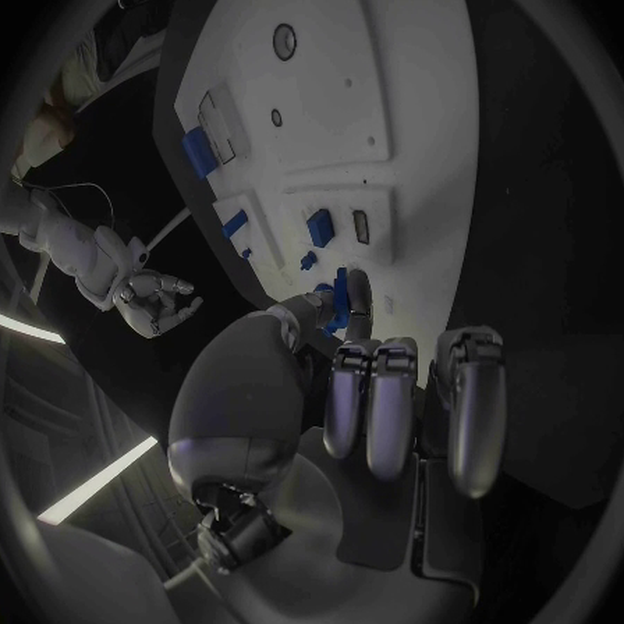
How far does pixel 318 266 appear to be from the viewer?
0.774 ft

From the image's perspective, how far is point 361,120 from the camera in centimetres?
8.8

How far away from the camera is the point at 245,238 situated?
30.6 centimetres

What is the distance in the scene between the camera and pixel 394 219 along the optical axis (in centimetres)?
12.1

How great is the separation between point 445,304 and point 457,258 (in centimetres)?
3.8

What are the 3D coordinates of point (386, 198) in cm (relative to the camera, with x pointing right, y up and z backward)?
(4.8, 6.0, -11.0)

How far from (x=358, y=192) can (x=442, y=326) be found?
0.381ft

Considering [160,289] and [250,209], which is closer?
[250,209]

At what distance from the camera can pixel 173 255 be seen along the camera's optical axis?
4.124 feet

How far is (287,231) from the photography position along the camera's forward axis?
0.23 meters

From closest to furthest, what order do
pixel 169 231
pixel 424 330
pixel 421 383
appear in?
pixel 424 330, pixel 421 383, pixel 169 231

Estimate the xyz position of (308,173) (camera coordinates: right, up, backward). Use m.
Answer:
(-0.004, 0.098, -0.152)

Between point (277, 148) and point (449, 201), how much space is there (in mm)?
140

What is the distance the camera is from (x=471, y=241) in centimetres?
9.2

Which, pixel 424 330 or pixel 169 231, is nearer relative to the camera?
pixel 424 330

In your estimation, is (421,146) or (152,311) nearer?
(421,146)

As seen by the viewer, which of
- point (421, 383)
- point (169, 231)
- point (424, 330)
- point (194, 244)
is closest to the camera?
point (424, 330)

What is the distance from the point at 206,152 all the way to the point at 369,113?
24.5 centimetres

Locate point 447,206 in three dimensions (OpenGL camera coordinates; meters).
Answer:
(0.081, 0.052, -0.090)

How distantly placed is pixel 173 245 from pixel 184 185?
1106 mm

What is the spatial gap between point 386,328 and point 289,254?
0.512 feet

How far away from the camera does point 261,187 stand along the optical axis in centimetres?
21.0

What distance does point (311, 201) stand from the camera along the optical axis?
16.0cm
